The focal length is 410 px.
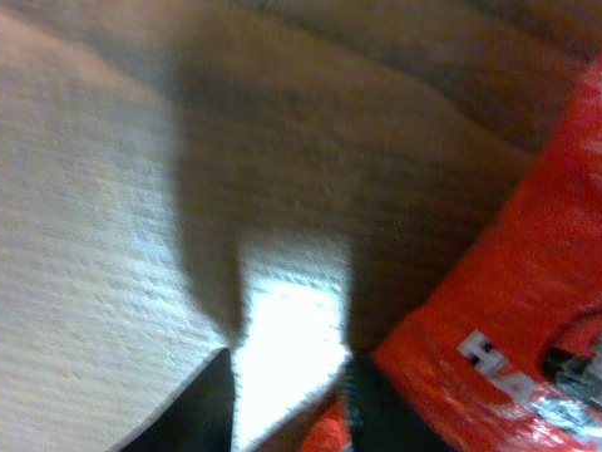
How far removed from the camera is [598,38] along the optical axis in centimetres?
7.8

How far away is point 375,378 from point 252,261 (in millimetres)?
37

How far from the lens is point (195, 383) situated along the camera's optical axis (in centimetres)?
7.4

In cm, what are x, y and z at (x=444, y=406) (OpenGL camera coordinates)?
(2.9, -3.6, -8.3)

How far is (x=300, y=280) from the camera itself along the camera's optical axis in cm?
9.6

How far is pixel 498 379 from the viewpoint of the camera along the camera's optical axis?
0.08 meters

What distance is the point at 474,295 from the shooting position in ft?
0.27

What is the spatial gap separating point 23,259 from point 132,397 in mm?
46

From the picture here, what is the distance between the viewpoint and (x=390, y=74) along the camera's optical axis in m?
0.08

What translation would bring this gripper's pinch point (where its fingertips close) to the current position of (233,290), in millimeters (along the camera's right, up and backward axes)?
(-12, 18, -2)

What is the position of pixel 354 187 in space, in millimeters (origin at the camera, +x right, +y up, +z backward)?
(11, 8, -88)

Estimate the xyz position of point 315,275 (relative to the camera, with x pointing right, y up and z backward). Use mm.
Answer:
(3, -12, -96)

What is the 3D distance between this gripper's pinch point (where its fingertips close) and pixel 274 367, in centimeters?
1.1

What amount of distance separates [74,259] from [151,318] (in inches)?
0.90

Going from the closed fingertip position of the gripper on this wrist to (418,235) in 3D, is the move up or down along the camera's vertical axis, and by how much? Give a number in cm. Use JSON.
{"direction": "up", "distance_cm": 3.2}

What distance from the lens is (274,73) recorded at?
7.9 cm

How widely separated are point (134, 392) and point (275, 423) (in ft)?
0.13

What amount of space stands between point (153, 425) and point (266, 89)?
6.2 cm

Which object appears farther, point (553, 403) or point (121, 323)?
point (121, 323)

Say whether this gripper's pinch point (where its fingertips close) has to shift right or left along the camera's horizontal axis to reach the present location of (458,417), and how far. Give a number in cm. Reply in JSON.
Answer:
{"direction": "right", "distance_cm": 3.6}

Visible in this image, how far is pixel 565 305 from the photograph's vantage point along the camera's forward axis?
7.6 cm

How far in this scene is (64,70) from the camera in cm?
7.9
